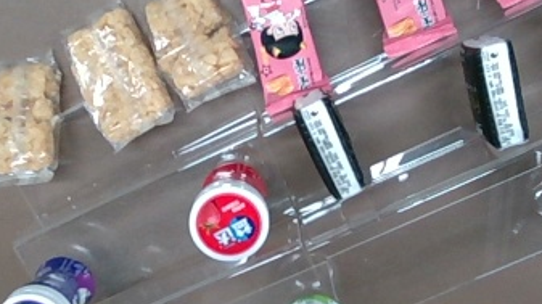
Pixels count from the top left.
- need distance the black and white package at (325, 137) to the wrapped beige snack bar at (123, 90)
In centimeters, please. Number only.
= 19.7
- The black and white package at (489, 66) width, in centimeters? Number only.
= 3.3
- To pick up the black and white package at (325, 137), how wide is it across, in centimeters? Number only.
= 2.8
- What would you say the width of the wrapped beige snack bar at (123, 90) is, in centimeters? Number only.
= 7.3
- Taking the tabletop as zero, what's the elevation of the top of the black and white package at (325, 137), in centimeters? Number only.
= 14.1
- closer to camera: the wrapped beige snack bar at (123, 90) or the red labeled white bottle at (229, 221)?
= red labeled white bottle
